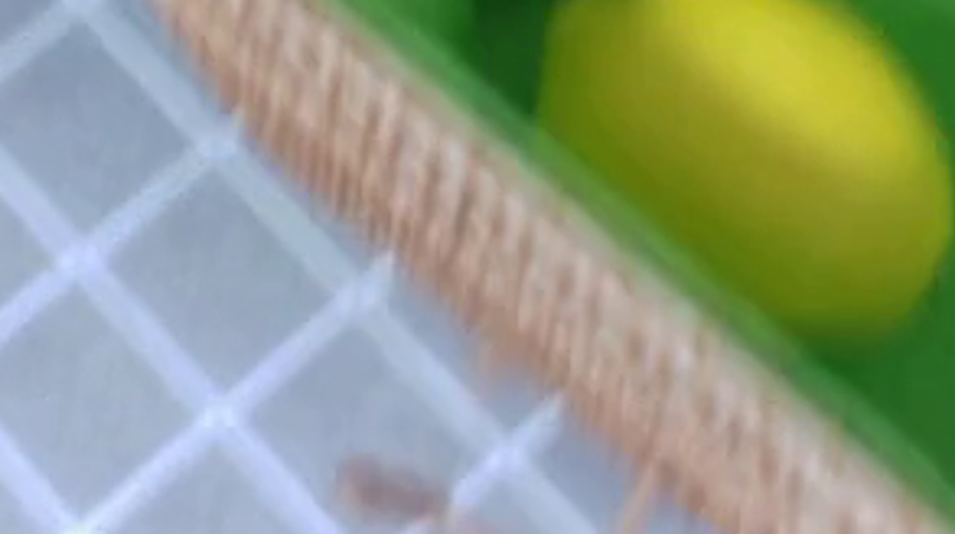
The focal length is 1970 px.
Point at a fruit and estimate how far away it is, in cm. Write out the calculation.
Position in the image: (712, 86)
Opposite edges: (666, 236), (857, 18)
Span in pixels = √((857 − 666)² + (236 − 18)²) = 290 px
True span ≈ 6.3 cm
Distance from the camera = focal length × true span ÷ span in pixels = 1970 × 6.3 ÷ 290 = 42.8 cm
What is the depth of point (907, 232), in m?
0.409
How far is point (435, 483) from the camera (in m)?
0.416
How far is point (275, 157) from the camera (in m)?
0.430
